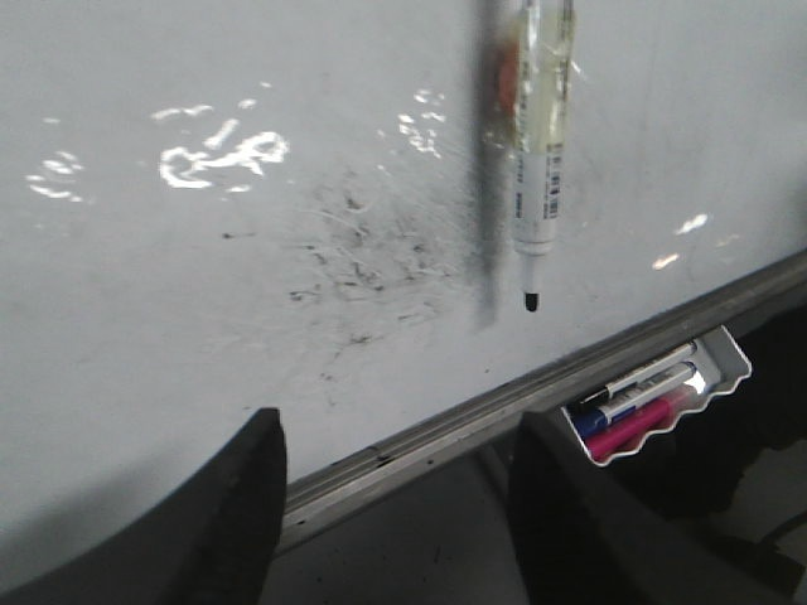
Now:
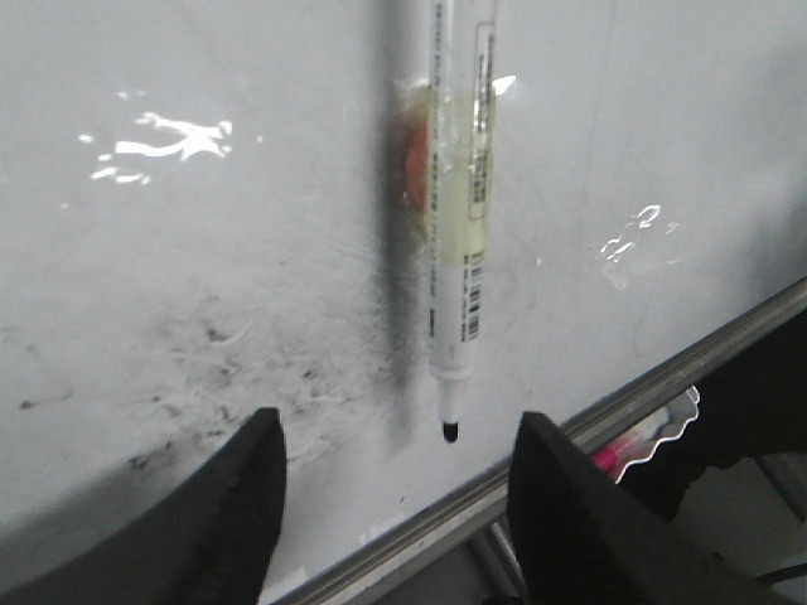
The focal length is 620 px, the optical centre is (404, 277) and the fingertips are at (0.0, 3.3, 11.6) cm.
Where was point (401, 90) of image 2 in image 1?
[495, 19]
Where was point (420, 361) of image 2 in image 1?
[504, 252]
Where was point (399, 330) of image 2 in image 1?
[487, 222]
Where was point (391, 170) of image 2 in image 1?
[485, 85]
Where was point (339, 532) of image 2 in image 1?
[437, 390]
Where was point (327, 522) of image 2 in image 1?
[427, 379]
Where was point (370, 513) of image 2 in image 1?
[461, 378]
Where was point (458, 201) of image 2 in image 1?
[544, 98]
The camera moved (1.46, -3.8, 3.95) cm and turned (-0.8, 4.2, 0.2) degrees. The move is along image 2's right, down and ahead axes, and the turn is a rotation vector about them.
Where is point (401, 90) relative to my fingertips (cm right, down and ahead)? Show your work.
In image 1: (495, 19)
Lens distortion: small
With the camera's turn undone = (495, 19) rotated by (0.8, -4.2, -0.2) degrees = (448, 11)
Shift in y = 11 - 90 = -79 px
Pixels from centre = 11 - 277 = -266 px
Depth = (focal length × move down - pixels from centre × move ahead) / shift = (620 × (-3.8) - (-266) × 3.95) / (-79) = (-2356 - (-1050.7)) / (-79) = -1305.3 / (-79) = 16.5 cm
Right of the camera = (x - centre x) × depth / focal length = (401 - 404) × 16.5 / 620 = -0.1 cm
Down from the camera = (y - centre y) × depth / focal length = (90 - 277) × 16.5 / 620 = -5.0 cm
Offset = (right, down, depth) - fingertips = (-0.1, -5.0, 16.5) - (0.0, 3.3, 11.6) = (-0.1, -8.3, 4.9) cm
Is that point where the fingertips would close? no
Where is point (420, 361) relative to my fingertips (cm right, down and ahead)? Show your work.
In image 1: (504, 252)
Lens distortion: small
With the camera's turn undone = (504, 252) rotated by (0.8, -4.2, -0.2) degrees = (458, 243)
Shift in y = 243 - 361 = -118 px
Pixels from centre = 243 - 277 = -34 px
Depth = (focal length × move down - pixels from centre × move ahead) / shift = (620 × (-3.8) - (-34) × 3.95) / (-118) = (-2356 - (-134.3)) / (-118) = -2221.7 / (-118) = 18.8 cm
Right of the camera = (x - centre x) × depth / focal length = (420 - 404) × 18.8 / 620 = 0.5 cm
Down from the camera = (y - centre y) × depth / focal length = (361 - 277) × 18.8 / 620 = 2.5 cm
Offset = (right, down, depth) - fingertips = (0.5, 2.5, 18.8) - (0.0, 3.3, 11.6) = (0.5, -0.8, 7.2) cm
Is that point where the fingertips would close? no
